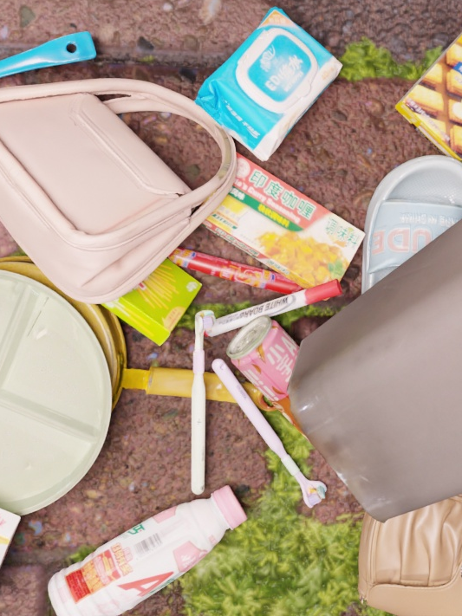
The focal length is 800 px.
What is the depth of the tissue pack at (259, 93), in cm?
75.2
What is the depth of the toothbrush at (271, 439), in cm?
79.0
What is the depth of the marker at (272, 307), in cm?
77.9
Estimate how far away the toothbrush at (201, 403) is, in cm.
76.1
